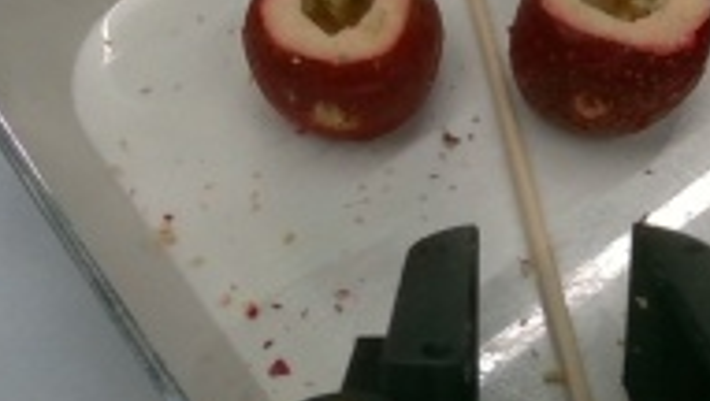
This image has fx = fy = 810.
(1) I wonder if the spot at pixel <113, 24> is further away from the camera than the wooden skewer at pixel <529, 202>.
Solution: yes
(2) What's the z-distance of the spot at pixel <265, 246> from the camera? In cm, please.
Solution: about 12.3 centimetres
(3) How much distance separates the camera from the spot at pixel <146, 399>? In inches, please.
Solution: about 4.6 inches
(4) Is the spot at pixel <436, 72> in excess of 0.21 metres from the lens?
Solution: no
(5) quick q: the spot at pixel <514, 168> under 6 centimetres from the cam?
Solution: no
